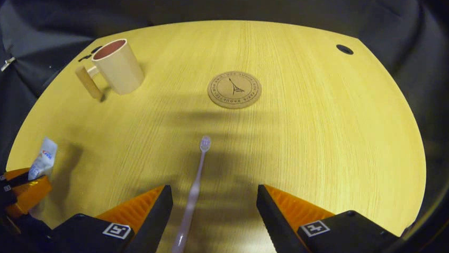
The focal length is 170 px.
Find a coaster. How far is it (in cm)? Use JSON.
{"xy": [235, 85], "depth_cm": 29.4}
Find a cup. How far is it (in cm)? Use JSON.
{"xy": [115, 61], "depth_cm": 25.7}
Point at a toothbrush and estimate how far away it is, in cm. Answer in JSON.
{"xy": [204, 145], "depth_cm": 23.7}
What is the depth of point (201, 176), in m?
0.21
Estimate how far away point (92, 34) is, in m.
0.55
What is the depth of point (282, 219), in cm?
8.3
